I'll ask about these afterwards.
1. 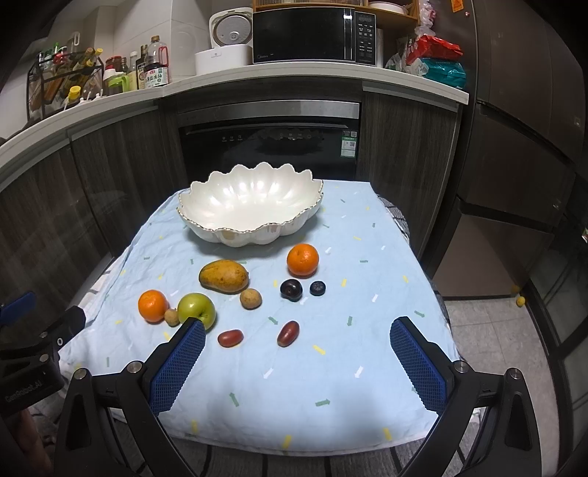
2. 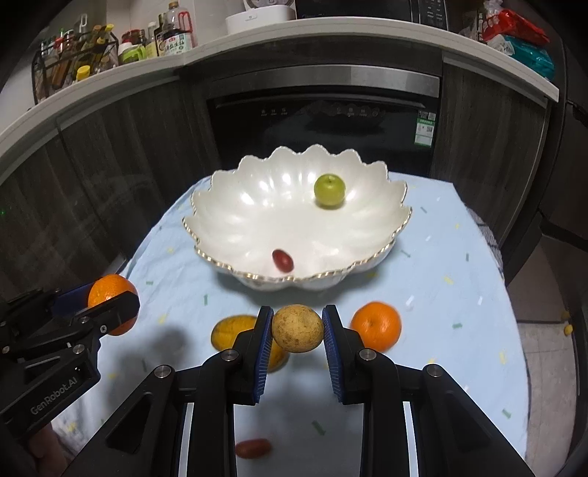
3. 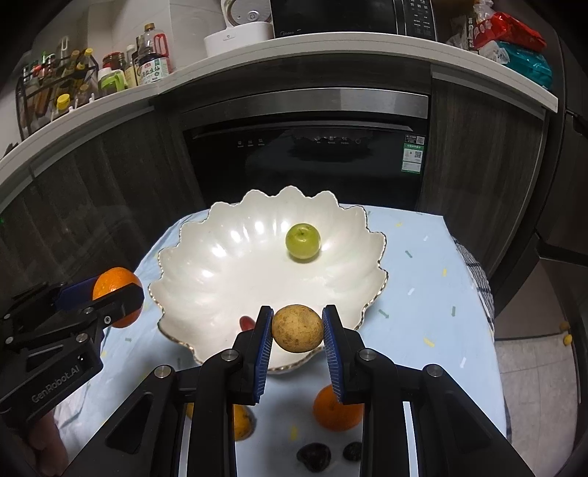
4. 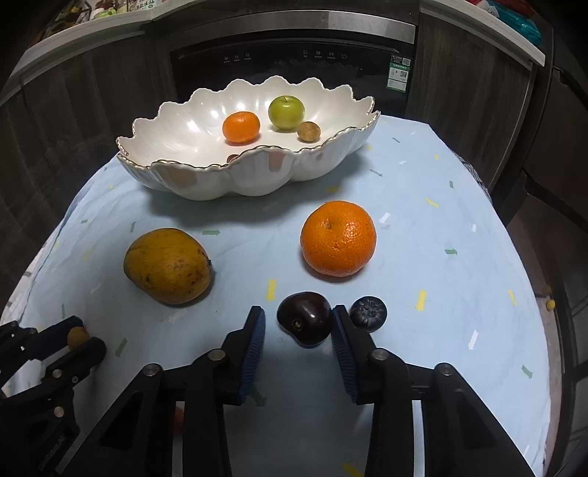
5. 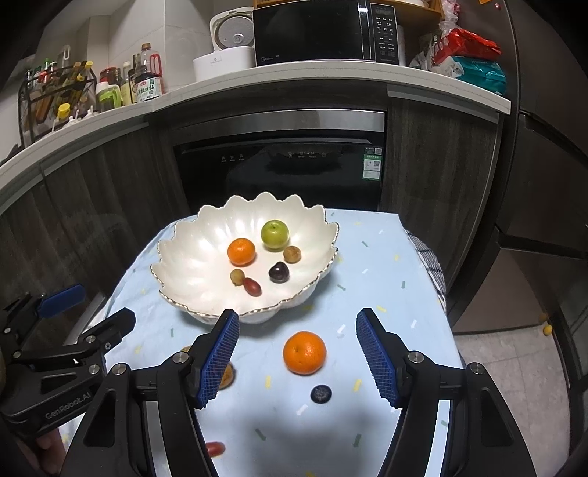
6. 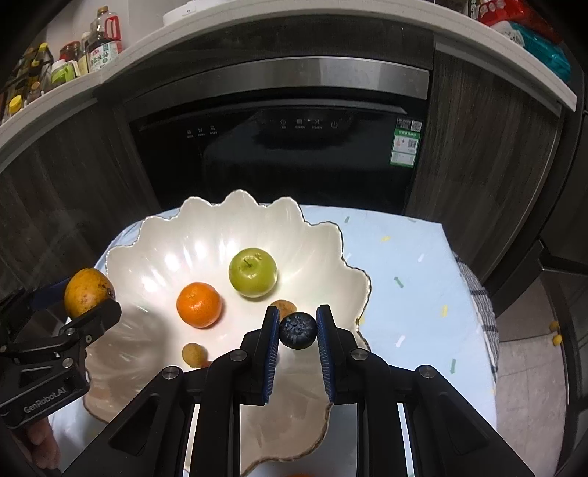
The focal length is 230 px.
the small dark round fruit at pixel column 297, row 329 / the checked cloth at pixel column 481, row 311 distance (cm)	24.0
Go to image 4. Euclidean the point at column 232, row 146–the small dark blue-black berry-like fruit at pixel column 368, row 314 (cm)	23.8
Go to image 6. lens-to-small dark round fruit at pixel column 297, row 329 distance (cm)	10.7
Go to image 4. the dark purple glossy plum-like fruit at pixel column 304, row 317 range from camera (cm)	10.6
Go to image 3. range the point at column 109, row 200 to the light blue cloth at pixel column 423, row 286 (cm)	60.5
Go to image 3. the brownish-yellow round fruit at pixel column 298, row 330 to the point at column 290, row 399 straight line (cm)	14.0
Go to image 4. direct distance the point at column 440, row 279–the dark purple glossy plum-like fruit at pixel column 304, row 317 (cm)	10.3
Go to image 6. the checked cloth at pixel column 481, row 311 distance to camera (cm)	19.8
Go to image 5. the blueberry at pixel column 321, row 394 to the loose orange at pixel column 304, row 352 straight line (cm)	4.8
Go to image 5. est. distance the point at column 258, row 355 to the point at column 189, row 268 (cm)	19.4
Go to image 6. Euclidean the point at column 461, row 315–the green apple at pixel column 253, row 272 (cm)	22.4
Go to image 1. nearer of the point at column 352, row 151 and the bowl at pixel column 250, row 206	bowl at pixel column 250, row 206
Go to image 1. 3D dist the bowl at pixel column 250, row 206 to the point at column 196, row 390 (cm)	38.1
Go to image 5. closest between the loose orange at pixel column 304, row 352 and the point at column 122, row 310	point at column 122, row 310
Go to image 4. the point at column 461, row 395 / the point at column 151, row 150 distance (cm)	32.0
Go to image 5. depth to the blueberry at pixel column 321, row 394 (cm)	19.3
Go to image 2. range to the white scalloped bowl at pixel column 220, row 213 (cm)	31.4
